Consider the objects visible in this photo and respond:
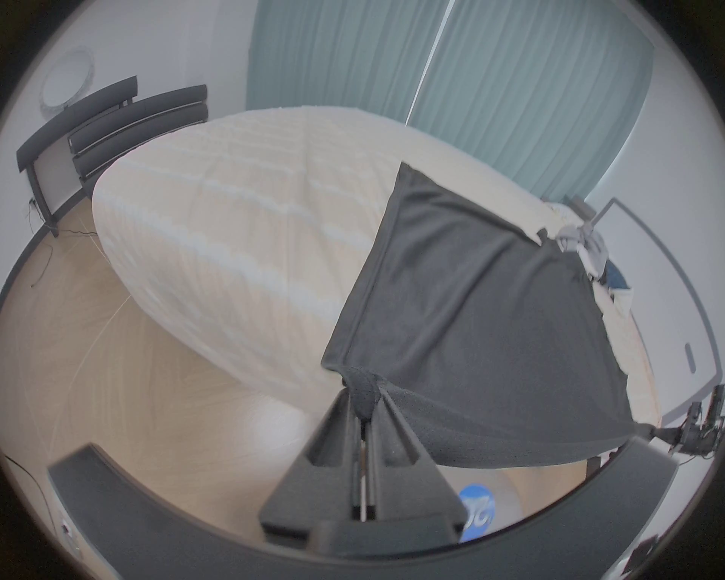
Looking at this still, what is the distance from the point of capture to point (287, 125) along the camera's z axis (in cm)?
38.5

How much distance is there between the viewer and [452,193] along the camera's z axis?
327mm

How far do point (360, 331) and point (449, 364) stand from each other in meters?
0.080

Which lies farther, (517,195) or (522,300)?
(517,195)

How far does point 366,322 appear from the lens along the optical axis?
13.9 centimetres

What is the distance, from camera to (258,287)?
5.42 inches

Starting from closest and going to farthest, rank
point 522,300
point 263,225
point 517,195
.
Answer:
point 263,225
point 522,300
point 517,195

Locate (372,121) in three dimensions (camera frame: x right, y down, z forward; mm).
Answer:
(47, -731, 687)

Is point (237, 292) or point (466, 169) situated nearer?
point (237, 292)

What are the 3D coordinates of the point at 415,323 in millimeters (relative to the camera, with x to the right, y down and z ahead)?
(41, 25, 144)

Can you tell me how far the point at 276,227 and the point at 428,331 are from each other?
15.6cm

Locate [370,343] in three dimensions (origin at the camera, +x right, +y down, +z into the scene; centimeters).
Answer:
(0.6, 3.6, 13.1)

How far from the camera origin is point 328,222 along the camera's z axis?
0.612 ft

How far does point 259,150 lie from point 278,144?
51 mm

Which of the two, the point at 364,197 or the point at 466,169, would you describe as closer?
the point at 364,197

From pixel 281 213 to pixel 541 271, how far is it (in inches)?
15.40

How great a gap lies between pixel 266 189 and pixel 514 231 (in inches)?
16.58

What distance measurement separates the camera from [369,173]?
28.3 cm

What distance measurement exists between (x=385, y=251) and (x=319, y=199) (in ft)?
0.326

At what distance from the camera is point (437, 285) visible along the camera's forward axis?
0.562ft

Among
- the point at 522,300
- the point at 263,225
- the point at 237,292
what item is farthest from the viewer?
the point at 522,300

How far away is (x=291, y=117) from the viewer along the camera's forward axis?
1.466ft

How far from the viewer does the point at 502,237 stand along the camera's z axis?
0.274 meters
